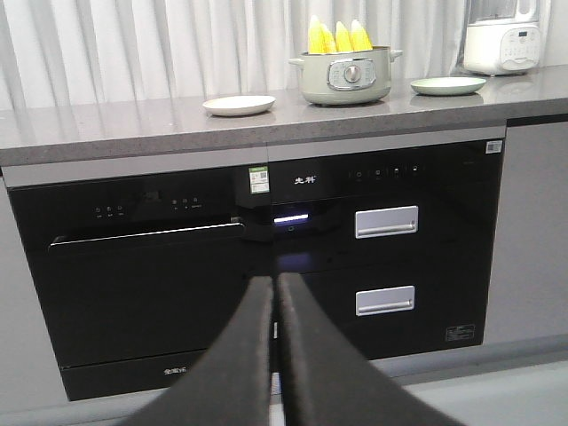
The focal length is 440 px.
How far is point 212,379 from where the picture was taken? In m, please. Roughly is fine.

It's 0.07 meters away.

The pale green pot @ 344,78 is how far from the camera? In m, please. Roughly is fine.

Approximately 1.09 meters.

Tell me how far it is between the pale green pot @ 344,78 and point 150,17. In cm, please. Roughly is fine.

The distance is about 76 centimeters.

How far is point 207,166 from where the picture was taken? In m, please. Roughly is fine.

Roughly 1.03 meters from the viewpoint.

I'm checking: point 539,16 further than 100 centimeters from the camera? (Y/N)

Y

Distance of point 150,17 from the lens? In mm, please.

It's roughly 1480 millimeters from the lens.

